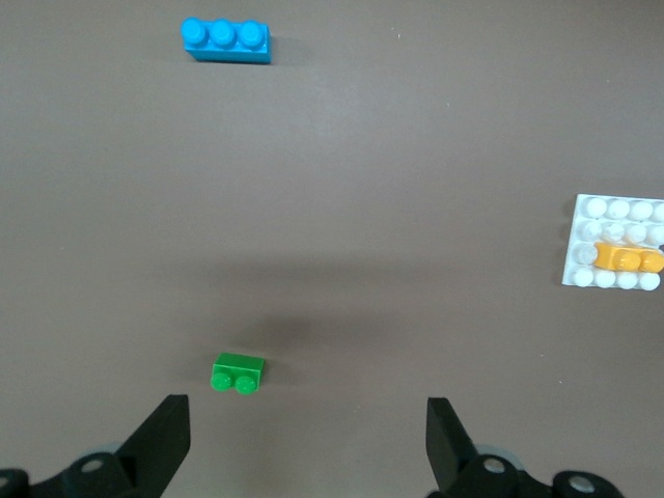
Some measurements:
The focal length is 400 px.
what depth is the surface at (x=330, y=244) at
53.7 cm
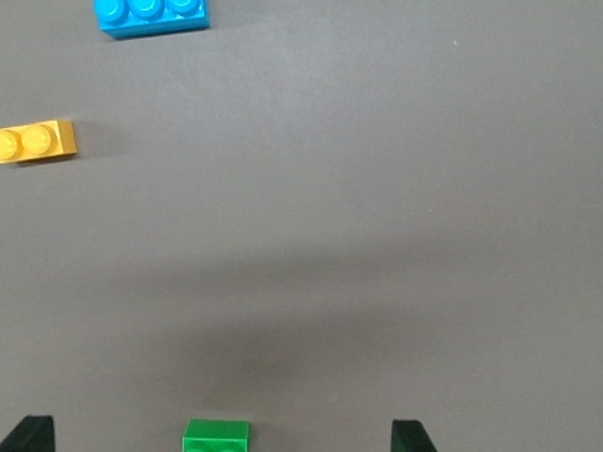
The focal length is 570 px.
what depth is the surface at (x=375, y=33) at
52.9 cm
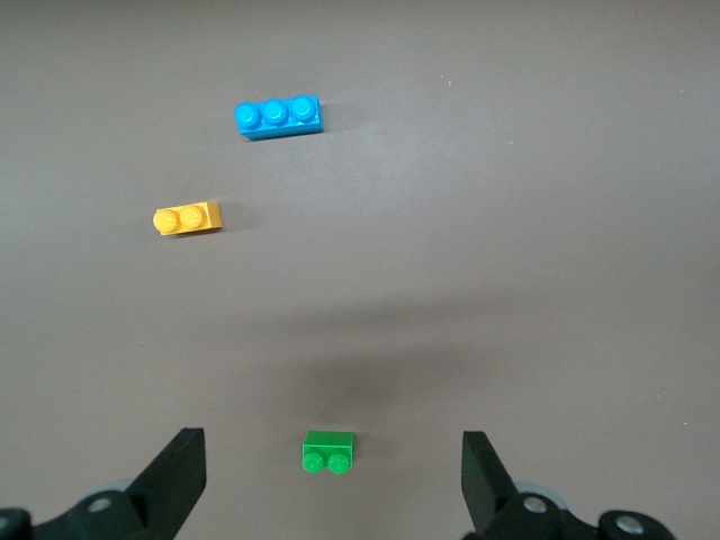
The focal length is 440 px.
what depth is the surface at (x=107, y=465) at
59.6 cm
